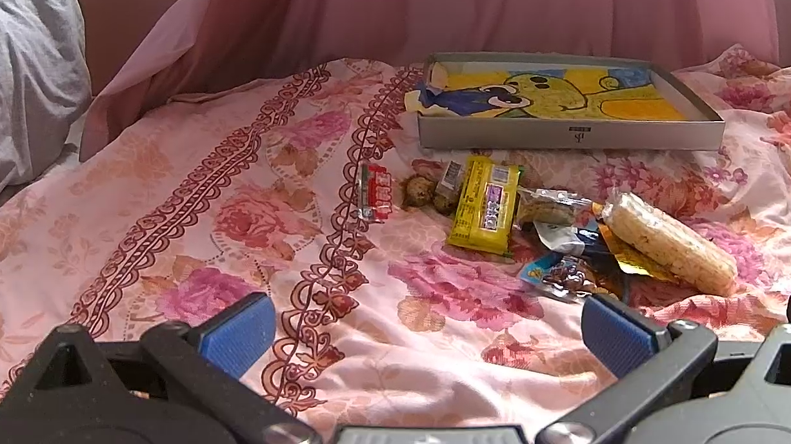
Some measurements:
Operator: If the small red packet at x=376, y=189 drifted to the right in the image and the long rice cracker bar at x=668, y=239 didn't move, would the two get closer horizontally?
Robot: Yes
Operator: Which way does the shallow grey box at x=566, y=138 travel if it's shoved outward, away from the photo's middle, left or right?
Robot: Right
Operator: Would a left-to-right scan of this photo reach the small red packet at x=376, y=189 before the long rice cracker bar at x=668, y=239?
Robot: Yes
